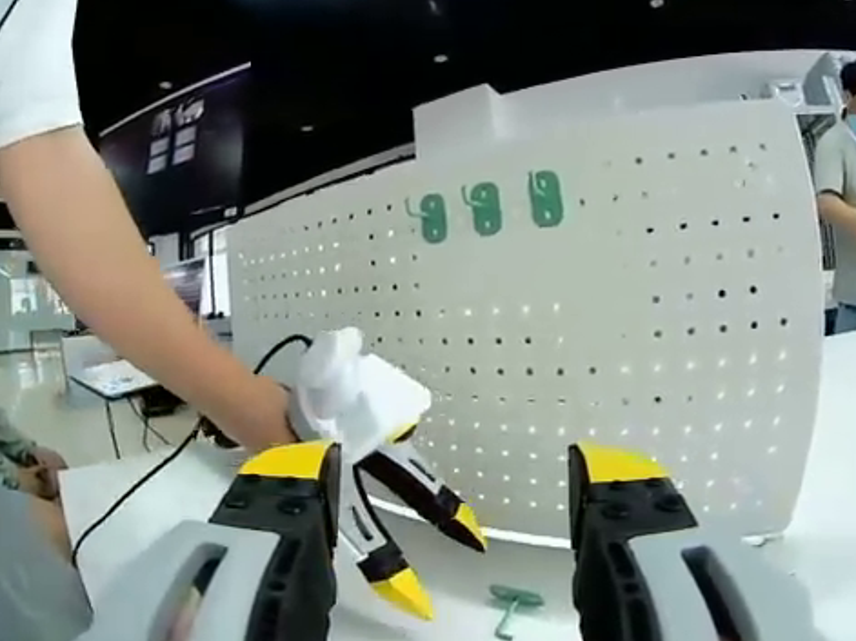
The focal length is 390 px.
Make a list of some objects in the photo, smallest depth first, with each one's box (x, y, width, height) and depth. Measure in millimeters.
- white pegboard: [229, 102, 594, 434], 252 mm
- green plastic hook: [529, 171, 34, 58], 293 mm
- green plastic hook: [462, 182, 41, 54], 319 mm
- green plastic hook: [405, 192, 42, 51], 344 mm

